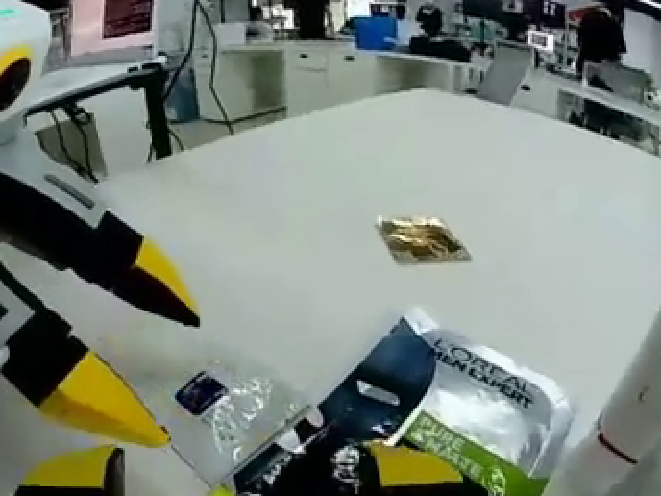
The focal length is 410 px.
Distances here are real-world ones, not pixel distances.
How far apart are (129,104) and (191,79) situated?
5.793 feet

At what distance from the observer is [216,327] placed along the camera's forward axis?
235 mm

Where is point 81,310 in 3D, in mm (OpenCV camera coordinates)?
(-169, 42, 239)

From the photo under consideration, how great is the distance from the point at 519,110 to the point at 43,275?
1051mm

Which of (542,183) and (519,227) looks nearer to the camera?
(519,227)

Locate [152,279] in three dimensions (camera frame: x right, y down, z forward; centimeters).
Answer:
(-8.0, 1.4, 17.1)

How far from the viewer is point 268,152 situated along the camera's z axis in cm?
53.0

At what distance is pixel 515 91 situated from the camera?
1727mm

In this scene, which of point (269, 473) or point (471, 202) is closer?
point (269, 473)

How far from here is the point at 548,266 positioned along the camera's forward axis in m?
0.30

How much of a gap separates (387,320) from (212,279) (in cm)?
12.5

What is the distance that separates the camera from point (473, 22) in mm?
4594

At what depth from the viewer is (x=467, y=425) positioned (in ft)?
0.57

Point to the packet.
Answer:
[404, 445]

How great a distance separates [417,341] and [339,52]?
2.69 m

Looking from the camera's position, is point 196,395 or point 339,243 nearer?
point 196,395

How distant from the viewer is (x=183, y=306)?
0.593 feet

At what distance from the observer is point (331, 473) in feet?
0.50
